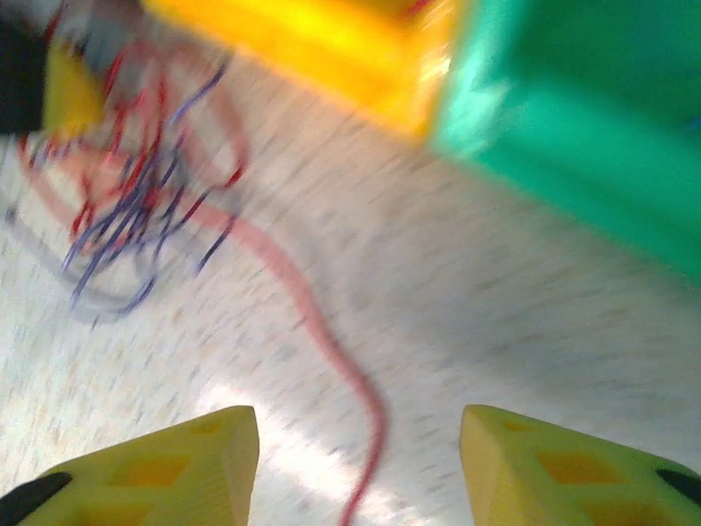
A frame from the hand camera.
In this image, the depth of the point at 282,393 is roughly 0.166 m.
Of the point at 348,148 and the point at 598,335, the one sitting further away is the point at 348,148.
Relative to the camera, the point at 377,237 sits at a depth of 0.158 m.
The point at 282,393 and the point at 348,148 sit about 0.098 m from each other.
Checking the point at 172,263 against the point at 491,323, the one with less depth is the point at 491,323.
Taking depth into account, the point at 107,138 and the point at 172,263 are 0.072 m apart.
